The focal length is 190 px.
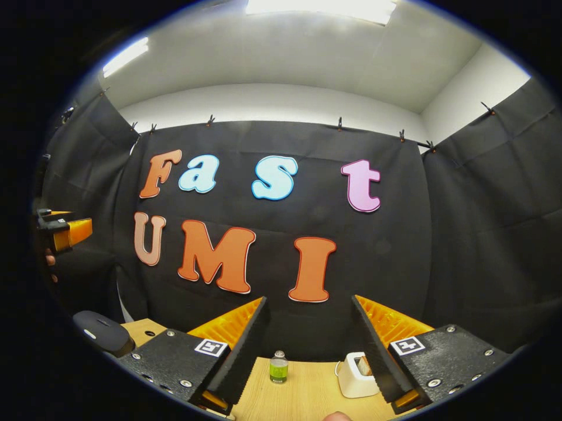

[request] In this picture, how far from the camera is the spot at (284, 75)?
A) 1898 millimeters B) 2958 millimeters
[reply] A
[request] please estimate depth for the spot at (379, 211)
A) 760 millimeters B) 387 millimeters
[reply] A
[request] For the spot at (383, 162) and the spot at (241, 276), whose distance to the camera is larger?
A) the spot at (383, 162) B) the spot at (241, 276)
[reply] A
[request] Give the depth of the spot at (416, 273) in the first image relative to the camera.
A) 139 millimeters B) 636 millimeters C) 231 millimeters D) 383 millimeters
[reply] B
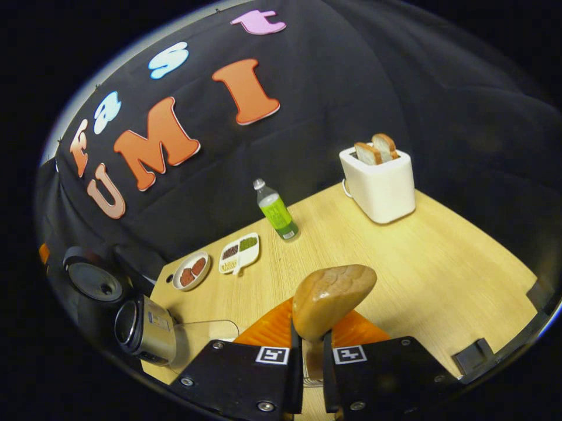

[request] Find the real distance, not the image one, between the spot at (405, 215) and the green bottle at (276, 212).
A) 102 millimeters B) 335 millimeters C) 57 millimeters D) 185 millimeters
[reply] B
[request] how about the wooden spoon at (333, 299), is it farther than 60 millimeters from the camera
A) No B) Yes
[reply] B
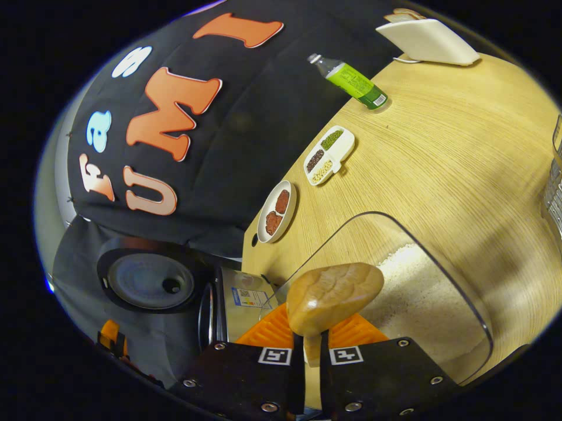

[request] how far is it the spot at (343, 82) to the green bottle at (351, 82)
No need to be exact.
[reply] 17 millimeters
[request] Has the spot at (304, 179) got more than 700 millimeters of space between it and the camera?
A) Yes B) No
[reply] B
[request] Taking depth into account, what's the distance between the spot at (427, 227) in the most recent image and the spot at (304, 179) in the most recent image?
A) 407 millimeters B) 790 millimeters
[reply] A
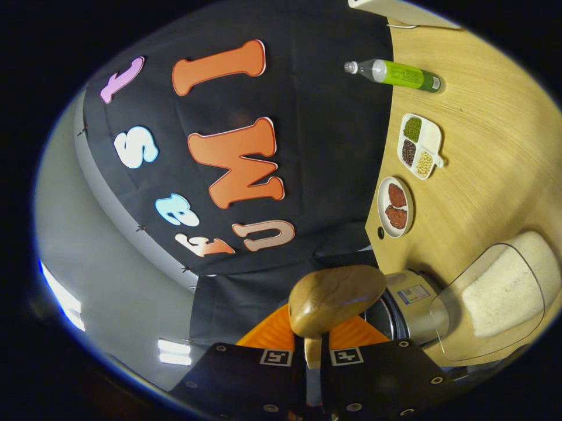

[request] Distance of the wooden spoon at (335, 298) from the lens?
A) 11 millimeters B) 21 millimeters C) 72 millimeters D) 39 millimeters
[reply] C
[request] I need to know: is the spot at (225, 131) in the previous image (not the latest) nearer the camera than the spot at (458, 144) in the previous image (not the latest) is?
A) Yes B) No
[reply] B
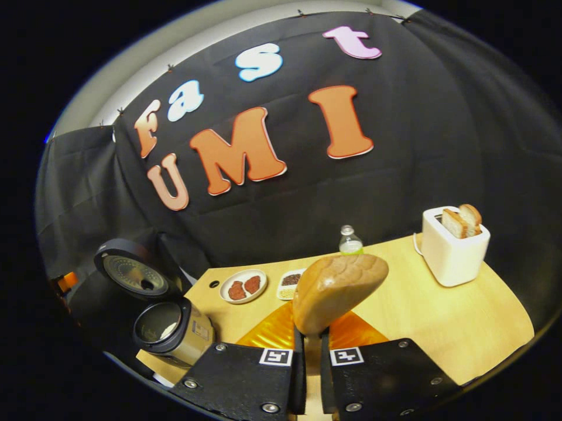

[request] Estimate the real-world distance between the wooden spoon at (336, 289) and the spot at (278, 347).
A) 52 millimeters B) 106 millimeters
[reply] A
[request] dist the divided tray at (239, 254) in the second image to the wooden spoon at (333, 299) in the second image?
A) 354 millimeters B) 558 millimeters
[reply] B
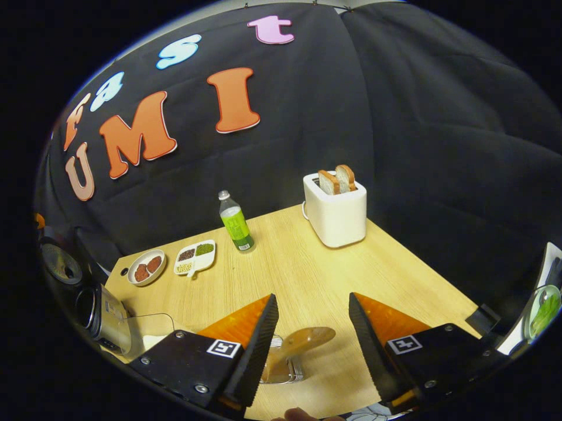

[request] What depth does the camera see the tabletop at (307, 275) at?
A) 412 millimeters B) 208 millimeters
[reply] A
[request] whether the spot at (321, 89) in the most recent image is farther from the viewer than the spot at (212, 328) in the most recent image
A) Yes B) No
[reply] A
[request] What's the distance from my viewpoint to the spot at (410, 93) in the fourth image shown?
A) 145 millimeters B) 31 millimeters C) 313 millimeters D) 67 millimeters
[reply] C
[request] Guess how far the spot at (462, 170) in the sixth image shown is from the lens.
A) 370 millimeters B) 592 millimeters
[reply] A
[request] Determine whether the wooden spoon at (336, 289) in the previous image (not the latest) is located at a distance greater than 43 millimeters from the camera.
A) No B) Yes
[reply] B
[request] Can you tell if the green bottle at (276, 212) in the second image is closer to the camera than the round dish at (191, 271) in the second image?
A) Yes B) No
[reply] A
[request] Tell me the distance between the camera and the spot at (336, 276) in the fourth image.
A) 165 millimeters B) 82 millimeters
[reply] B
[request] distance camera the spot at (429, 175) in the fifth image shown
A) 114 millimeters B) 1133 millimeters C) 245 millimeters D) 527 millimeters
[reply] D
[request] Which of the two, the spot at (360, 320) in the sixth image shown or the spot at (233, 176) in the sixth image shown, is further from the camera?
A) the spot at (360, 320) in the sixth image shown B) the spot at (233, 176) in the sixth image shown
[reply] B
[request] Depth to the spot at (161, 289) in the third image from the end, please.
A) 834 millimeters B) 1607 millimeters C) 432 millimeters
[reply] B
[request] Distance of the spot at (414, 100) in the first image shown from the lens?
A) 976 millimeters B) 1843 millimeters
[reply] B
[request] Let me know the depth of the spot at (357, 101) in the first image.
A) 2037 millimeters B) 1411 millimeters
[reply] A
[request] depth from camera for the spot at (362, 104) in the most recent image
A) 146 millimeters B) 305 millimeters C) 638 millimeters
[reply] C
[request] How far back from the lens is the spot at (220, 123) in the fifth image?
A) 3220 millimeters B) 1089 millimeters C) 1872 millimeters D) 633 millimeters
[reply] D
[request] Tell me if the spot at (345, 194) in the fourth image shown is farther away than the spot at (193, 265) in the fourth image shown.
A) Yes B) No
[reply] B
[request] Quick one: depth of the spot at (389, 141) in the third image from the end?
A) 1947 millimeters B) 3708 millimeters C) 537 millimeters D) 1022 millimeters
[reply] C
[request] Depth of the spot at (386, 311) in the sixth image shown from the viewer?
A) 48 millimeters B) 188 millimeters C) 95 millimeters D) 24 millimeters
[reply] C
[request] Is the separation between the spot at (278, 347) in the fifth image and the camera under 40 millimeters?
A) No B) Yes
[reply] A
